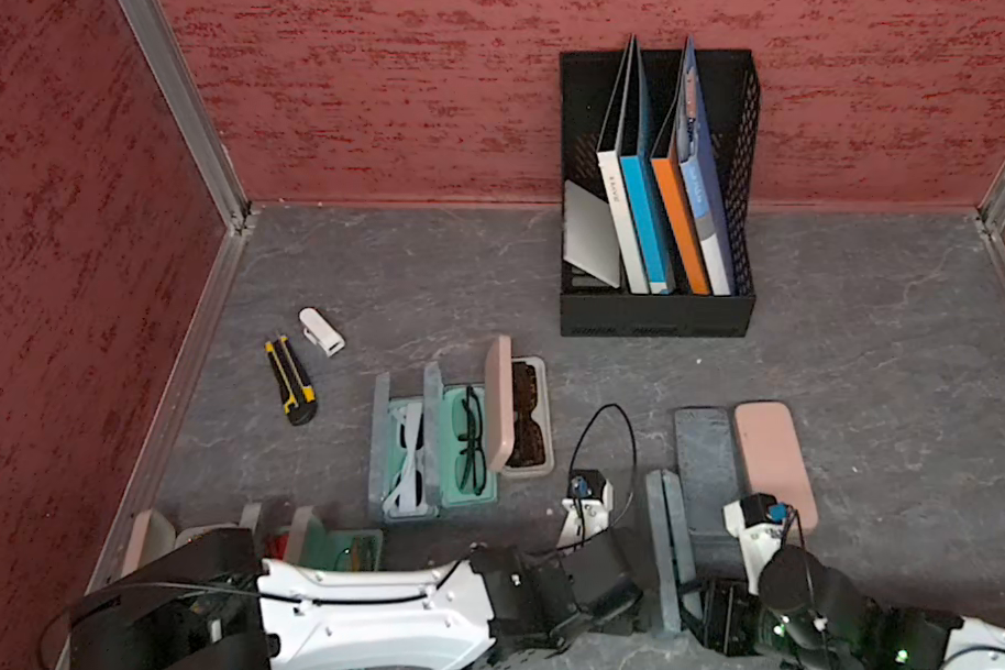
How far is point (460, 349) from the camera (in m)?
1.068
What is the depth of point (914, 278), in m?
1.153
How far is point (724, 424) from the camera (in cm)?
96.6
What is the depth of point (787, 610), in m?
0.633
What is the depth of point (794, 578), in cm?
65.1
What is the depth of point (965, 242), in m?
1.202
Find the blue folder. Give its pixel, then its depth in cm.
(714, 235), 94.5 cm
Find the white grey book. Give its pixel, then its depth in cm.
(634, 270), 100.0 cm
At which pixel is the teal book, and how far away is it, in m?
(658, 248), 0.971 m
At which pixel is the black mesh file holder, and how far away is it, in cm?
(585, 310), 104.1 cm
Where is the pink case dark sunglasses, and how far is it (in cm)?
(518, 397), 100.8 cm
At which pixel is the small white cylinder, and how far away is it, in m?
(316, 329), 1.052 m
